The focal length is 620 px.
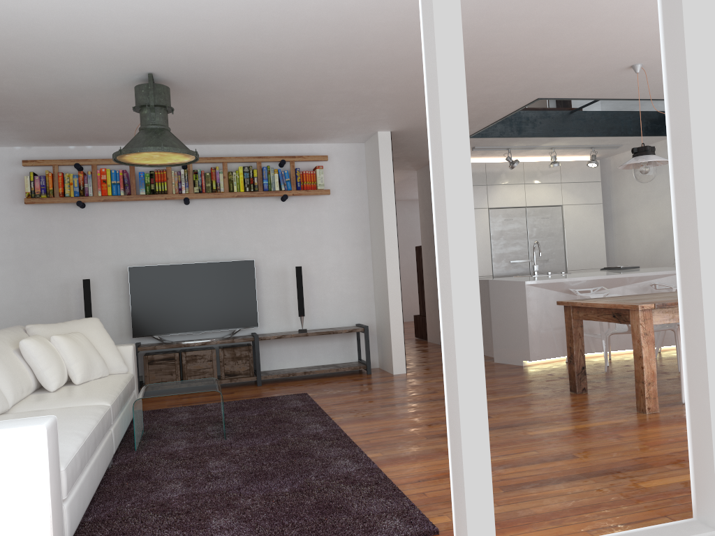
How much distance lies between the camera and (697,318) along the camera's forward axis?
2.01 m

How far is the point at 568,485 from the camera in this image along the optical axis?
9.58ft

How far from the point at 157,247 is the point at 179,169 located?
0.83m

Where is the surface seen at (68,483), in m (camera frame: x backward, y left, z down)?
(-2.45, 1.15, 0.85)

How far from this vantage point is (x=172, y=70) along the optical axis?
4177 mm

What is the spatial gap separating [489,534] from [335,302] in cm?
505

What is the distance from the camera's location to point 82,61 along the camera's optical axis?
3.91 m

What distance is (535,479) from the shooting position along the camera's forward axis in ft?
9.94

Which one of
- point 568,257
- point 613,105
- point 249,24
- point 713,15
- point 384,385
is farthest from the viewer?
point 568,257

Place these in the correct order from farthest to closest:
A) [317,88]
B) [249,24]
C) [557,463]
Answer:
[317,88], [249,24], [557,463]

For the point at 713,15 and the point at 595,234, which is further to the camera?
the point at 595,234

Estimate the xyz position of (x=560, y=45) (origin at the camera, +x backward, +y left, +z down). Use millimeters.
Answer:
(-4174, -1367, -1499)

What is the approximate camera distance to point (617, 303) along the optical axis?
437cm

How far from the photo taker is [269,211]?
21.7 ft

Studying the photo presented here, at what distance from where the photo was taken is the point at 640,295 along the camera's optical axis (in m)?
5.04

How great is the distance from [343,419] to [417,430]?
669mm

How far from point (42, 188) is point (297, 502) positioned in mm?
4501

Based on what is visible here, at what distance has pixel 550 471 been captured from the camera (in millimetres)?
3128

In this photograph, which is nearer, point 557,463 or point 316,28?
point 557,463

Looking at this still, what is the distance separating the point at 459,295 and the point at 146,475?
2.45m

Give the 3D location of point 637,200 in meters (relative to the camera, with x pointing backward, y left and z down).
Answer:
(-8.43, -3.81, -0.92)

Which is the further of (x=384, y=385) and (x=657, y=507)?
(x=384, y=385)

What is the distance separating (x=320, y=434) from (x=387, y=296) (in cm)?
251
